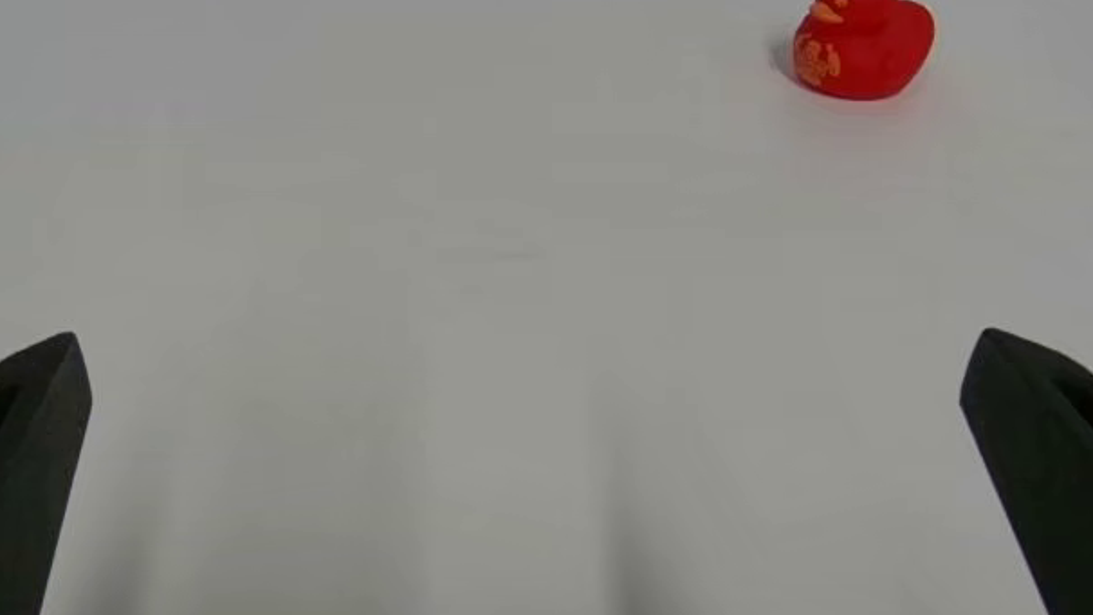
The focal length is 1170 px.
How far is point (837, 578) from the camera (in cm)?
23.9
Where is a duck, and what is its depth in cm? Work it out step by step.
Location: (863, 31)
Edge pixels: (808, 7), (921, 68)
Span in the image = sqrt((921 - 808)^2 + (68 - 7)^2) = 128 px
Actual span: about 4.4 cm
Depth = focal length * actual span / span in the image = 1170 * 4.4 / 128 = 40.2 cm
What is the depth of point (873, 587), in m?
0.24
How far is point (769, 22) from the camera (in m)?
0.45
